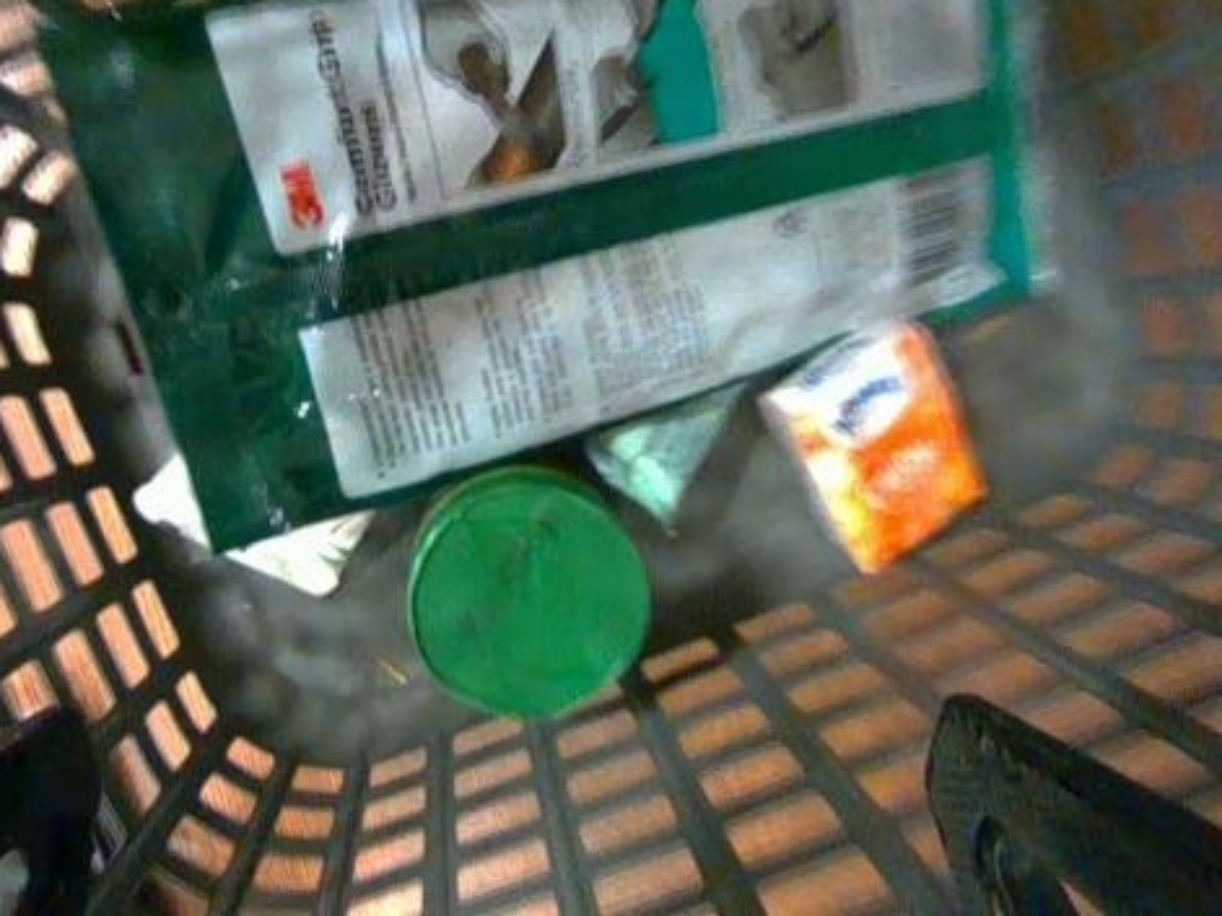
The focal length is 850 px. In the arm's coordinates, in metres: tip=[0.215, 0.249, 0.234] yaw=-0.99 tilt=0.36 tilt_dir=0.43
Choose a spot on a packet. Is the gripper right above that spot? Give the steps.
Packet: at (865, 411)
Where the gripper would land: (489, 527)
Gap right in the picture: about 0.129 m
Gap up in the picture: about 0.029 m
Picture right, in the arm's axes = (cos(yaw), sin(yaw)) = (cos(-0.99), sin(-0.99)) = (0.549, -0.836)
Picture up, in the arm's axes = (-sin(yaw), cos(yaw)) = (0.836, 0.549)
Move = gap right * picture right + gap up * picture up = 0.129 * (0.549, -0.836) + 0.029 * (0.836, 0.549) = (0.095, -0.092) m
Goal = tip + move = (0.215, 0.249) + (0.095, -0.092) = (0.310, 0.157) m
Distance to move = sqrt(0.095^2 + (-0.092)^2) = 0.132 m
Lined up (within 0.02 m)? 0.132 >= 0.02, so no
